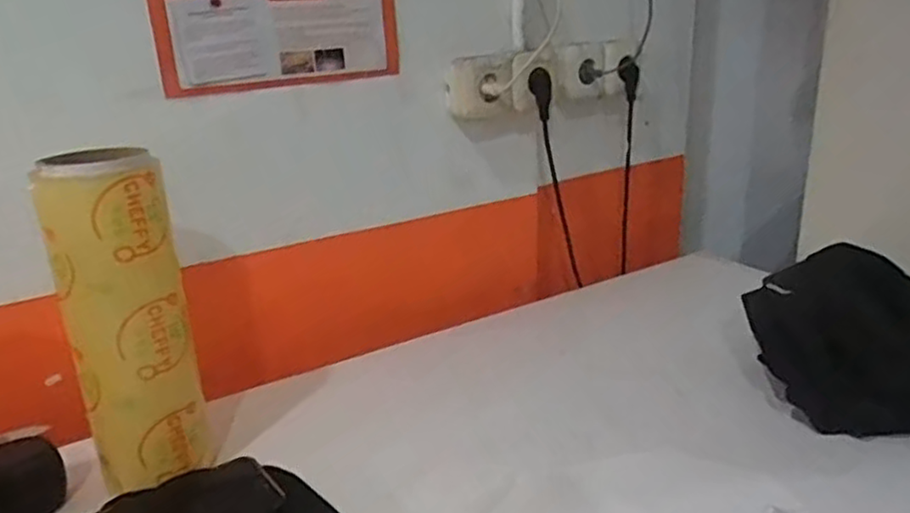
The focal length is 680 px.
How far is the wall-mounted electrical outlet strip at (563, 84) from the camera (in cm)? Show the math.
Edges: (445, 79), (632, 53)
True size ≈ 27.1 cm
Size in the image = √((632 − 445)² + (79 − 53)²) = 189 px
Distance from the camera = focal length × true size / size in the image = 680 × 27.1 / 189 = 97.5 cm
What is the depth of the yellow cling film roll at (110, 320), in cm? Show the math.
Edges: (89, 148), (171, 478)
True size ≈ 29.8 cm
Size in the image = √((171 − 89)² + (478 − 148)²) = 340 px
Distance from the camera = focal length × true size / size in the image = 680 × 29.8 / 340 = 59.6 cm
